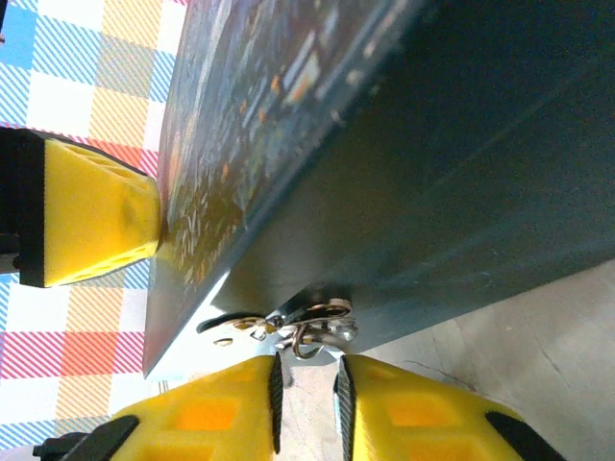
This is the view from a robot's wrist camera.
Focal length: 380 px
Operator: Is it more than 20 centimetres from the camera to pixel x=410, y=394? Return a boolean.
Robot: False
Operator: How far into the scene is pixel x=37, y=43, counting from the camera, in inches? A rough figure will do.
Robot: Around 23 inches
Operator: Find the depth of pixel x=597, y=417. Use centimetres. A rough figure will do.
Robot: Around 7 centimetres
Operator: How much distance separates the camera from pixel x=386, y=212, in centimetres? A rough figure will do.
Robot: Around 5 centimetres
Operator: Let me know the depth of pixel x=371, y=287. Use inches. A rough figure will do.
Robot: Around 3 inches
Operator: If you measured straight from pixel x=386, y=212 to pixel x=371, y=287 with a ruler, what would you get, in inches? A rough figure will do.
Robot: Around 1 inch
